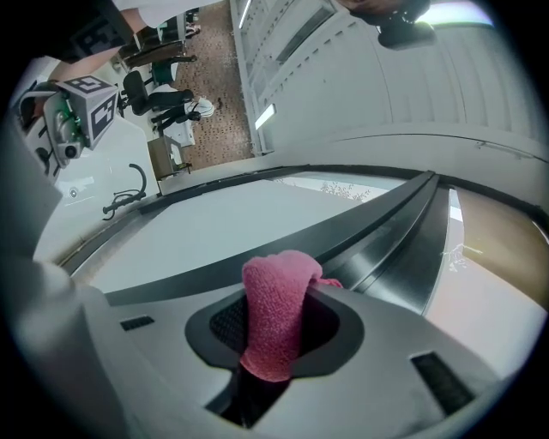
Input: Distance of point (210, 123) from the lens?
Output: Point (210, 123) lies at roughly 280.5 cm from the camera.
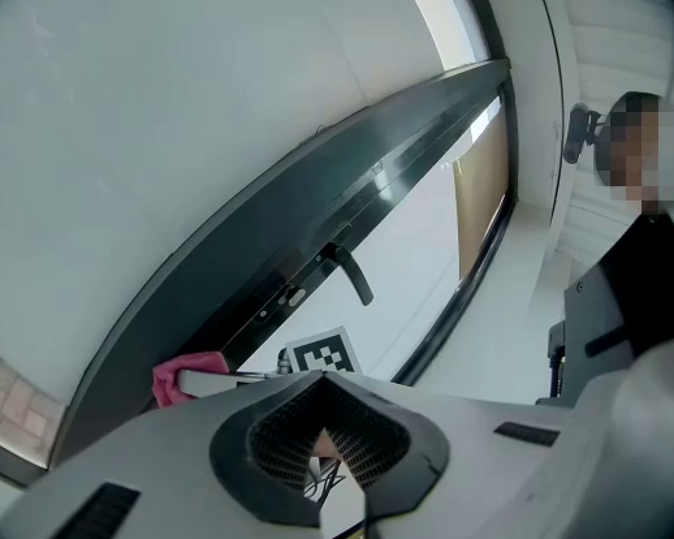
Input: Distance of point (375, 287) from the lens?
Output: Point (375, 287) lies at roughly 49.2 cm from the camera.
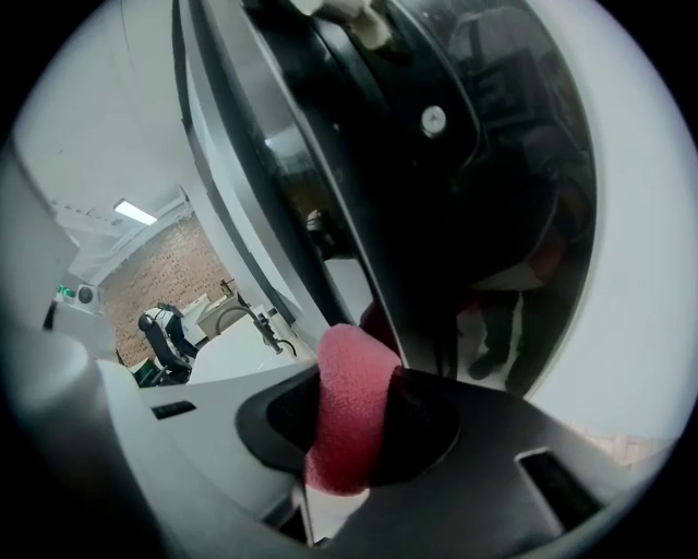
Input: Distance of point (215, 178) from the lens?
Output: Point (215, 178) lies at roughly 101.5 cm from the camera.
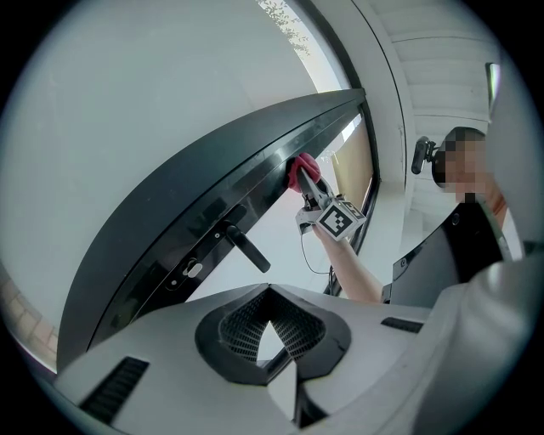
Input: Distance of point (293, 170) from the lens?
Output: Point (293, 170) lies at roughly 31.5 cm from the camera.
